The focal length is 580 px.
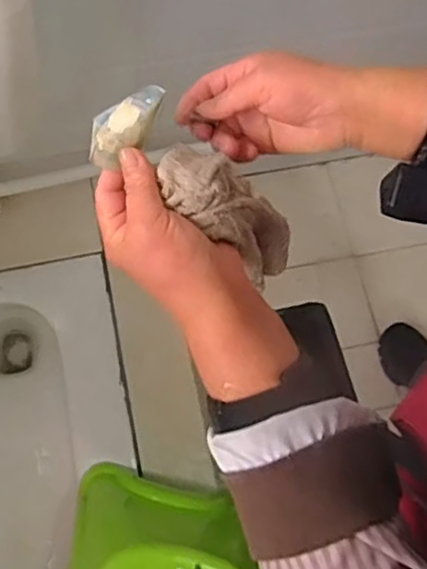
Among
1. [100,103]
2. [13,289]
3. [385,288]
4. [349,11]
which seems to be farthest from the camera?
[385,288]

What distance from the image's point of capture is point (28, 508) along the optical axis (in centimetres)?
112.8

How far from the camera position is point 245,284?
14.60 inches

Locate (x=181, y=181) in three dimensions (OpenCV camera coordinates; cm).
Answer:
(-2.0, -6.4, 35.6)

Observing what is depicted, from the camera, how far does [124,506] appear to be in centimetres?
101.5

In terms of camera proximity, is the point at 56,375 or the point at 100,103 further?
the point at 56,375

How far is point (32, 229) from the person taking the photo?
1.135 m

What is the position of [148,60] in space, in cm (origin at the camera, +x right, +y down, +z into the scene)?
(-8.7, -30.8, 75.6)

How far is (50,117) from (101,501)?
2.044 feet

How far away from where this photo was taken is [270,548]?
35.0 cm

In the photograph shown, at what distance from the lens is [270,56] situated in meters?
0.382

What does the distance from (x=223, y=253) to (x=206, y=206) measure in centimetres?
3.1

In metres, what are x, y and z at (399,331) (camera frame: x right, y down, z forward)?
(0.378, 0.078, 1.352)

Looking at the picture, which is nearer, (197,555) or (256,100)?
(256,100)

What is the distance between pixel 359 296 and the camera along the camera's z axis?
4.652 ft

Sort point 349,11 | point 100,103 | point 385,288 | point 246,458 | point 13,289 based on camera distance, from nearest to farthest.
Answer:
point 246,458 < point 349,11 < point 100,103 < point 13,289 < point 385,288

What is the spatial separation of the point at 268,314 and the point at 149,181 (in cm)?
10.7

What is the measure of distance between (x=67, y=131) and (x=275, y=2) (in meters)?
0.406

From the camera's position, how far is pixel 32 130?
889 millimetres

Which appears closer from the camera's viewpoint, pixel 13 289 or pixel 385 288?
pixel 13 289

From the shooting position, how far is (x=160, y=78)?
78.8 cm

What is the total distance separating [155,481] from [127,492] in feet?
0.156

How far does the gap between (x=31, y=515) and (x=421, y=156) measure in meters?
0.993
